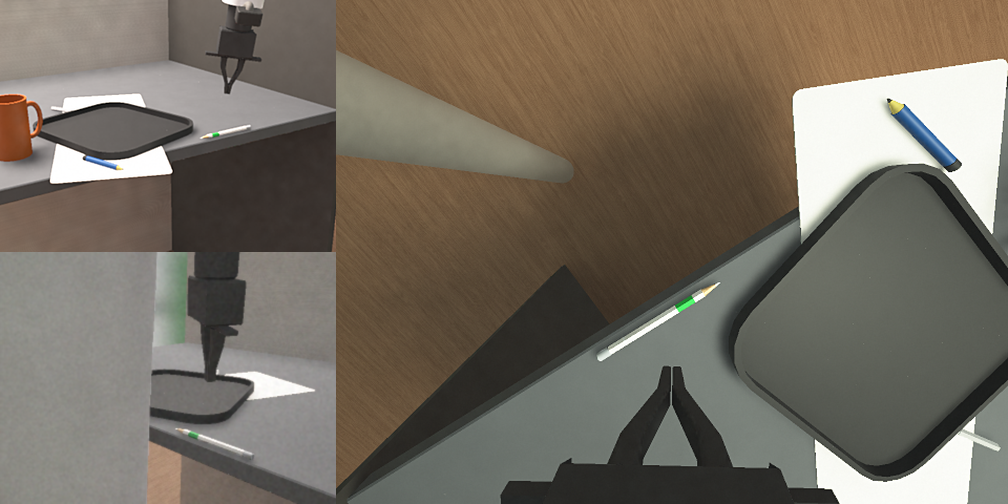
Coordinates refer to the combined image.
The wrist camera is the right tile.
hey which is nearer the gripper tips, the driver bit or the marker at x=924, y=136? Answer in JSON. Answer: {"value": "marker"}
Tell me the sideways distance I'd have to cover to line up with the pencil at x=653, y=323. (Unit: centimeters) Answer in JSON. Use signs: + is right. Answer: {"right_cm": -1.8}
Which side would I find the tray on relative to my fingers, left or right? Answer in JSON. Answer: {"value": "right"}
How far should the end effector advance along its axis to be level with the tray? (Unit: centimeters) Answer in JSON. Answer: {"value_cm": 12.1}
